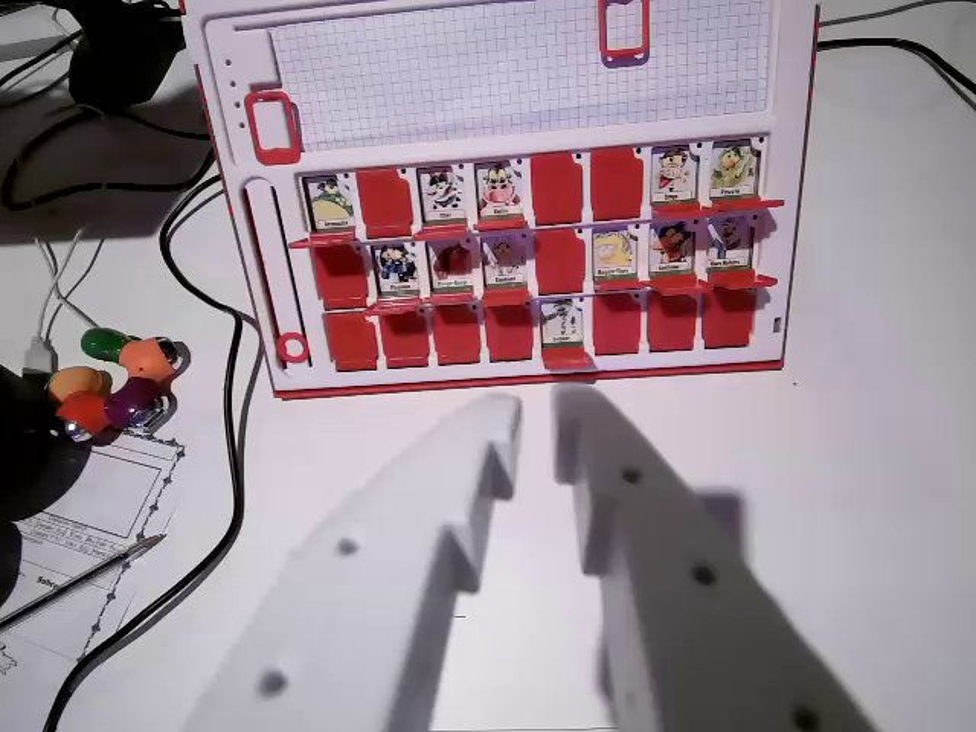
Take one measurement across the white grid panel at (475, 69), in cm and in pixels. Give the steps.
Physical span ≈ 24.1 cm
Endpoints: (284, 87), (770, 43)
Apparent span = √((770 − 284)² + (87 − 43)²) = 488 px
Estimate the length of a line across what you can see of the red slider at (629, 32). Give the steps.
Physical span ≈ 2.3 cm
Endpoints: (600, 32), (648, 32)
Apparent span = 648 − 600 = 48 px
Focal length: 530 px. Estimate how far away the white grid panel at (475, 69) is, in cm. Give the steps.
Distance from the camera = focal length × physical span ÷ apparent span = 530 × 24.1 ÷ 488 = 26.2 cm
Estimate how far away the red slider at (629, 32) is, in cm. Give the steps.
Distance from the camera = focal length × physical span ÷ apparent span = 530 × 2.3 ÷ 48 = 25.4 cm
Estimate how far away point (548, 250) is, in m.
0.291
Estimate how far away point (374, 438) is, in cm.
31.6
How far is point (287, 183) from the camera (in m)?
0.283
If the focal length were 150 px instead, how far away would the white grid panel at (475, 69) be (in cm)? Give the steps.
Distance from the camera = focal length × physical span ÷ apparent span = 150 × 24.1 ÷ 488 = 7.4 cm
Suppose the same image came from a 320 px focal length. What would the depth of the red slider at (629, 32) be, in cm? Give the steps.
Distance from the camera = focal length × physical span ÷ apparent span = 320 × 2.3 ÷ 48 = 15.3 cm
